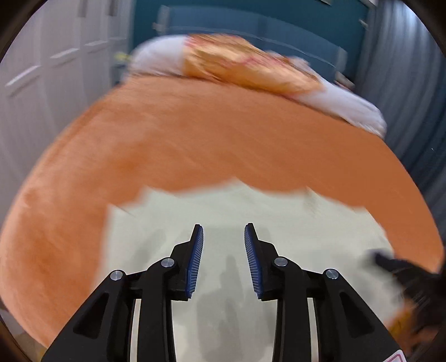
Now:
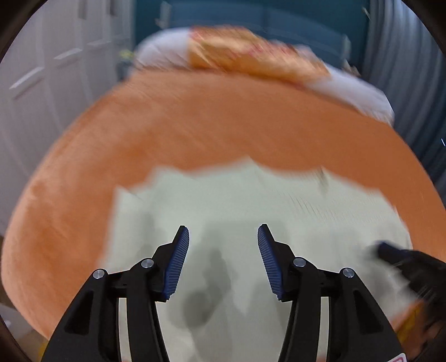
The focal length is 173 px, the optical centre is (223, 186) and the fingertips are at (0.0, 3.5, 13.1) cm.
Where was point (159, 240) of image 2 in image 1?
[152, 256]
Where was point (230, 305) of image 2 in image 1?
[222, 311]
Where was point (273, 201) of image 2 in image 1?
[261, 219]
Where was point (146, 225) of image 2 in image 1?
[139, 242]
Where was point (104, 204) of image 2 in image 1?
[98, 219]
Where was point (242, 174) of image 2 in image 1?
[232, 193]
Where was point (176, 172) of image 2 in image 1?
[167, 192]
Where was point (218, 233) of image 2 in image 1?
[209, 249]
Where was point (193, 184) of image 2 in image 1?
[184, 203]
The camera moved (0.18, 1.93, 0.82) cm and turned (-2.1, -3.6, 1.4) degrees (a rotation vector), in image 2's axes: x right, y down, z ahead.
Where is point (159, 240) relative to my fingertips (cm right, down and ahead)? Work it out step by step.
In image 1: (152, 256)
Lens distortion: too large to triangulate
Depth by eye ≈ 18.3 cm
Right of the camera ≈ -7.3 cm
Down from the camera ≈ 6.2 cm
Offset = (right, down, depth) - fingertips = (-7.3, 6.2, 18.3) - (0.0, 3.5, 13.1) = (-7.3, 2.7, 5.2) cm
Between the fingers? no
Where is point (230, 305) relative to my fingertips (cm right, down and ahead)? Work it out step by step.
In image 1: (222, 311)
Lens distortion: too large to triangulate
Depth by eye ≈ 14.7 cm
Right of the camera ≈ 0.8 cm
Down from the camera ≈ 12.1 cm
Offset = (right, down, depth) - fingertips = (0.8, 12.1, 14.7) - (0.0, 3.5, 13.1) = (0.8, 8.6, 1.6) cm
Between the fingers? no
